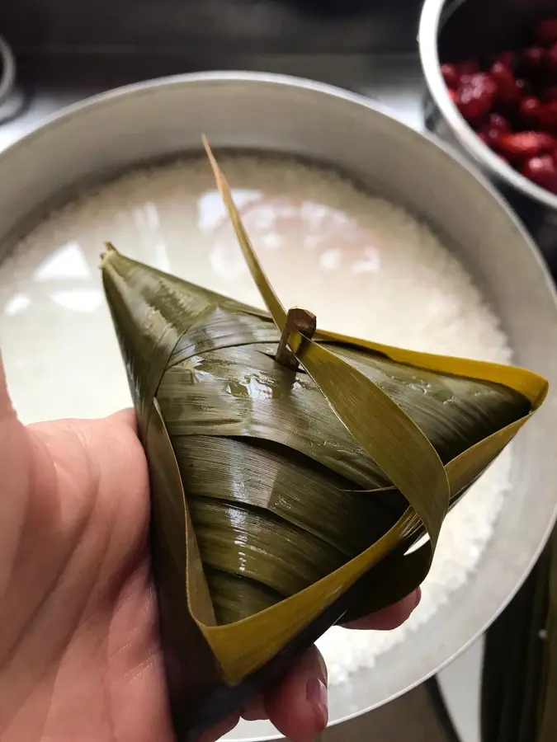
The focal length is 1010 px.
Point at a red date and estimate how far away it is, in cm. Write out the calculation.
Position in the image: (475, 97)
Edge pixels: (467, 120), (484, 72)
Size in pixels = √((484 − 467)² + (120 − 72)²) = 51 px
Physical size ≈ 2.3 cm
Depth = focal length × physical size ÷ size in pixels = 1010 × 2.3 ÷ 51 = 45.5 cm
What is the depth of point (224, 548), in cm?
27.0
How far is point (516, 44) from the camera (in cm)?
49.6
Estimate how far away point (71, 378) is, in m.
0.41
